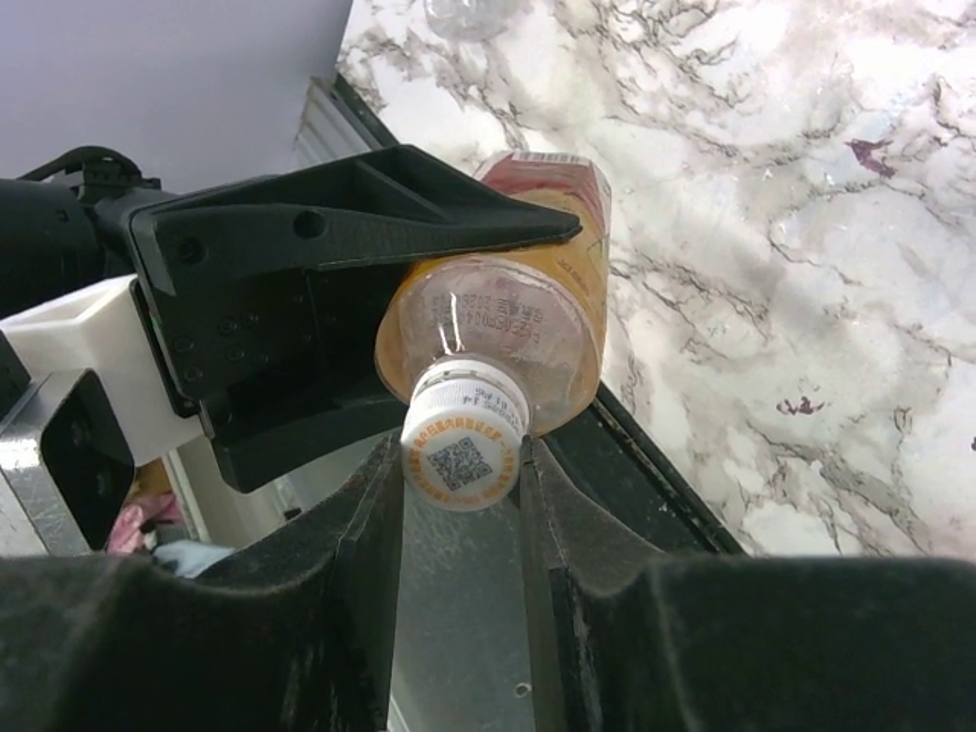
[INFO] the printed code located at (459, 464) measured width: 1 centimetre
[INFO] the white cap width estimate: 3 centimetres
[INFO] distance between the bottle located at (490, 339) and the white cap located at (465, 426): 4 centimetres
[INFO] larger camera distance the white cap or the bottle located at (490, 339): the bottle
